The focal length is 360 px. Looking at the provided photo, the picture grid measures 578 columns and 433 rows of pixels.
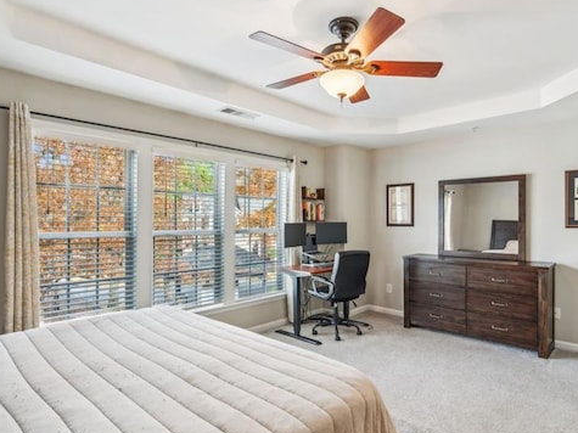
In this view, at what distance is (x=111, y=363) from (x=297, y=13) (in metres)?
2.17

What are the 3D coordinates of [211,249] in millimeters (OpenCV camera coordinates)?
(-850, 374, 4079)

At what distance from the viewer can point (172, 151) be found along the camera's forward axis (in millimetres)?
3727

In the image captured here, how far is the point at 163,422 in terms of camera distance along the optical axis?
1.19 m

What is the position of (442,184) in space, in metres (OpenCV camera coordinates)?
(2.01, -0.42, 4.54)

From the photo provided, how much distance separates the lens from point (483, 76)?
3.03 meters

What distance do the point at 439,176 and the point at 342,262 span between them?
1833mm

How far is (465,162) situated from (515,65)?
1.72 meters

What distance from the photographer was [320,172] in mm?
5238

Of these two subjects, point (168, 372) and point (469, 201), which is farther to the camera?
point (469, 201)

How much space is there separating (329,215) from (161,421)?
4.19 m

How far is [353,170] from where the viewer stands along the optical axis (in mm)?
5160

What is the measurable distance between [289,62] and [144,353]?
2.31 metres

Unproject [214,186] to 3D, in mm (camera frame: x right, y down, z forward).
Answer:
(-818, -333, 4130)

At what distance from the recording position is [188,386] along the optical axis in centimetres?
144

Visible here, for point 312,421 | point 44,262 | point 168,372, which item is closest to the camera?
point 312,421

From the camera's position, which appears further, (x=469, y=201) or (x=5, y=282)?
(x=469, y=201)

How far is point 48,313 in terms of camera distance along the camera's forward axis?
2.99 m

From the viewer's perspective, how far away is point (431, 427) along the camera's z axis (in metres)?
2.26

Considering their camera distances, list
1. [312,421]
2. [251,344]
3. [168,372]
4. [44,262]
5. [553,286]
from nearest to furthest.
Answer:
[312,421]
[168,372]
[251,344]
[44,262]
[553,286]

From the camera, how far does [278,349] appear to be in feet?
5.81

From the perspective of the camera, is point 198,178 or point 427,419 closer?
point 427,419

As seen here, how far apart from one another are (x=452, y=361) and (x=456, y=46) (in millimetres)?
2756
